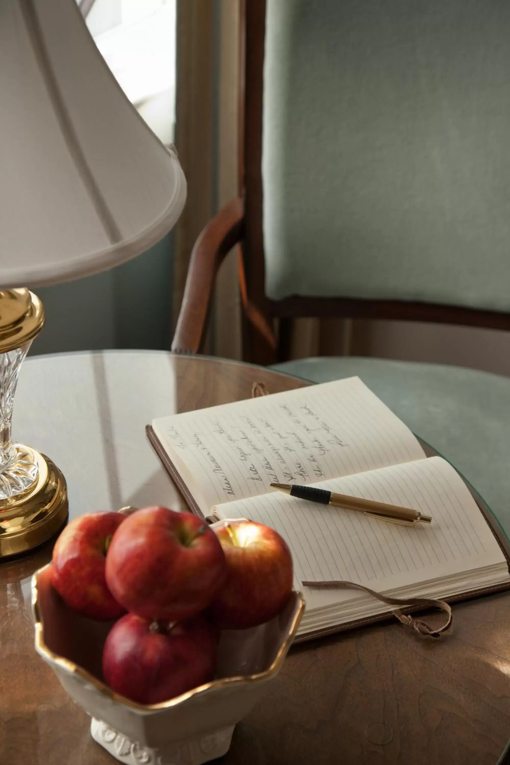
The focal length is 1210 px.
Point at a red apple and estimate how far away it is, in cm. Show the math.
Pixel: (164, 564)
Endpoints: (106, 558), (224, 571)
Apparent size = sqrt((224 - 106)^2 + (571 - 558)^2) = 119 px
Physical size: about 7.3 cm
Depth = focal length * physical size / apparent size = 1210 * 7.3 / 119 = 74.2 cm
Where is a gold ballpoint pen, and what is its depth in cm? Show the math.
Pixel: (355, 503)
Endpoints: (270, 485), (431, 522)
Apparent size = sqrt((431 - 270)^2 + (522 - 485)^2) = 165 px
Physical size: about 13.6 cm
Depth = focal length * physical size / apparent size = 1210 * 13.6 / 165 = 99.7 cm
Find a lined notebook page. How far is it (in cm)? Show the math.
Pixel: (283, 441)
Endpoints: (168, 455), (404, 425)
Apparent size = sqrt((404 - 168)^2 + (455 - 425)^2) = 238 px
Physical size: about 21.9 cm
Depth = focal length * physical size / apparent size = 1210 * 21.9 / 238 = 111.3 cm
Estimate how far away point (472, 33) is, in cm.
143.9
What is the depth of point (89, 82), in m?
0.840
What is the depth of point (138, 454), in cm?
111.6
